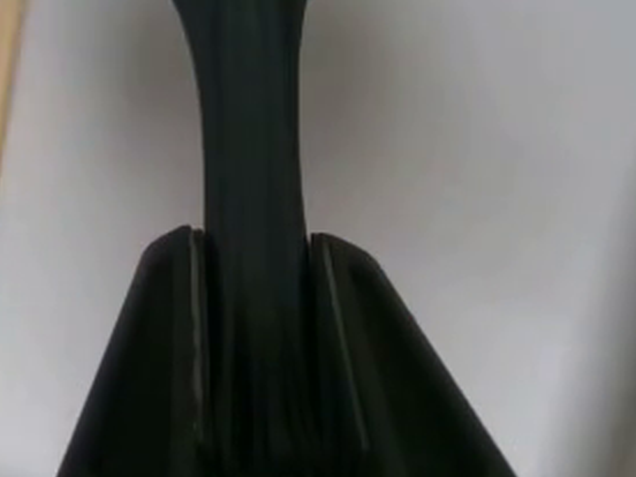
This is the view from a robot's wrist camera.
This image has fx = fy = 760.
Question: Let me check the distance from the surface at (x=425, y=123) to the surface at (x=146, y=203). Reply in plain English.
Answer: About 102 mm, straight-line.

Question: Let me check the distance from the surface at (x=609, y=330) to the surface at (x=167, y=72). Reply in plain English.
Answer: About 180 mm, straight-line.

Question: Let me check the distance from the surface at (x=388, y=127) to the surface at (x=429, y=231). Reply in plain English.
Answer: About 39 mm, straight-line.

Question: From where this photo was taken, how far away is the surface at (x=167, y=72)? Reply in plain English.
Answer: That's 263 mm.

